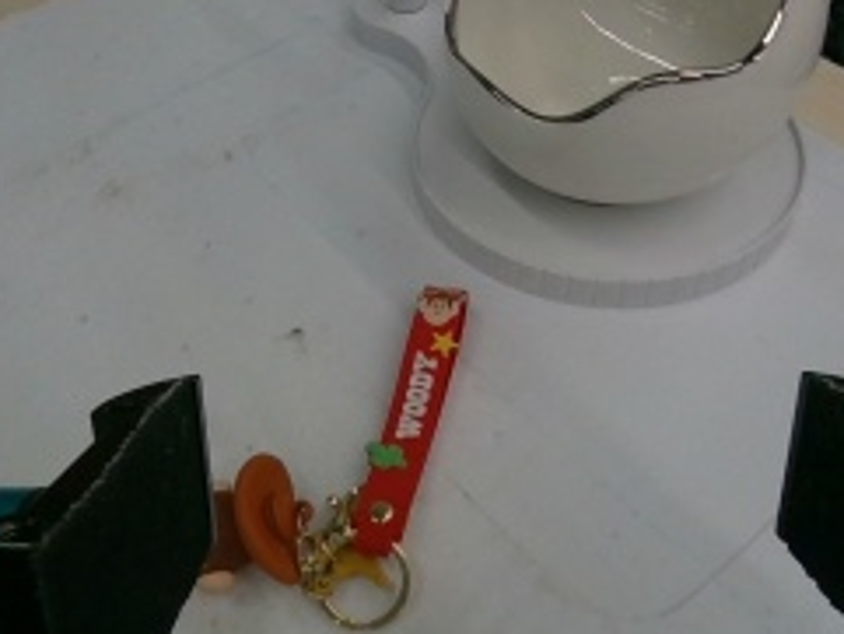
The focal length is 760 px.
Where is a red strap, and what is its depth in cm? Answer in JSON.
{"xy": [397, 453], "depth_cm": 25.2}
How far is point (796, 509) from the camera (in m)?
0.098
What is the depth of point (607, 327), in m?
0.288
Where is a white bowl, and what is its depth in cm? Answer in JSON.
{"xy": [572, 82], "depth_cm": 33.3}
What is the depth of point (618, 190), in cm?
27.2
